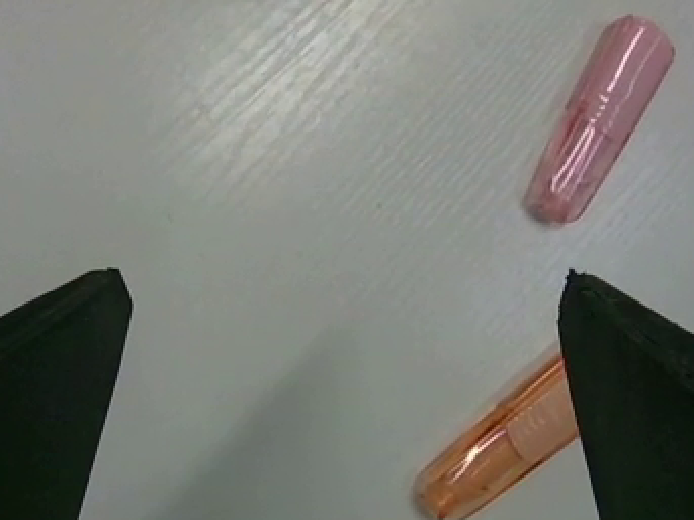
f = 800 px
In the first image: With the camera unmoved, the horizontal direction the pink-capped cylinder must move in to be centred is left.
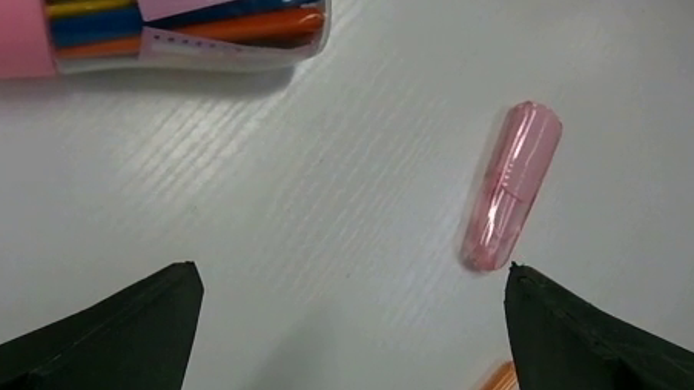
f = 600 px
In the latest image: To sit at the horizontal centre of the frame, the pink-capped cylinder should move left.
